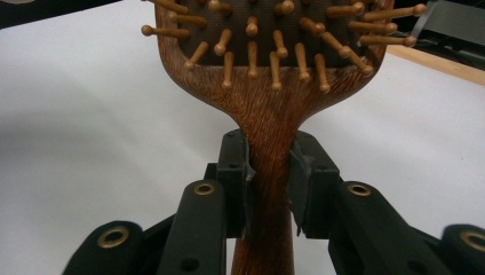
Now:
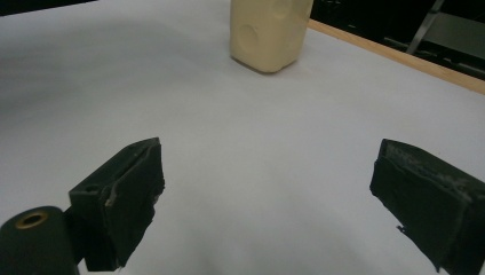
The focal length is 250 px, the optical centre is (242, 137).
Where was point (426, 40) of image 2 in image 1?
[426, 29]
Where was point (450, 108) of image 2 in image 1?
[467, 107]
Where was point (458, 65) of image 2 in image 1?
[459, 53]
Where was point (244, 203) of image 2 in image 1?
hidden
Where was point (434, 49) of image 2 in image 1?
[434, 38]
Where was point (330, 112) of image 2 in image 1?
[346, 118]
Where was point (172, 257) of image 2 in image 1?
out of view
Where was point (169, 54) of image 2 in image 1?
hidden
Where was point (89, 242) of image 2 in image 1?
on the gripper
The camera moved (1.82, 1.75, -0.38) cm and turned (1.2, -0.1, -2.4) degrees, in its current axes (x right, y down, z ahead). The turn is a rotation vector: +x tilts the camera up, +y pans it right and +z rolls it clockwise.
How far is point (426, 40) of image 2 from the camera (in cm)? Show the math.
Same point in image 1: (426, 29)
Lens distortion: small
Corrected for the turn = (426, 29) rotated by (-1.2, 0.1, 2.4) degrees = (429, 43)
Shift in x = 429 − 426 = 3 px, too small to triangulate
Depth ≈ 141.0 cm
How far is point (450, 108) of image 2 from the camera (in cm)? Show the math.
Same point in image 1: (467, 107)
Lens distortion: small
Corrected for the turn = (467, 107) rotated by (-1.2, 0.1, 2.4) degrees = (468, 122)
Shift in x = 468 − 450 = 18 px
Pixels from centre = 468 − 242 = 226 px
Depth = (focal length × move right − pixels from centre × move ahead) ÷ shift = (250 × 1.82 − 226 × (-0.38)) ÷ 18 = (455 − (-85.88)) ÷ 18 = 540.88 ÷ 18 = 30.0 cm
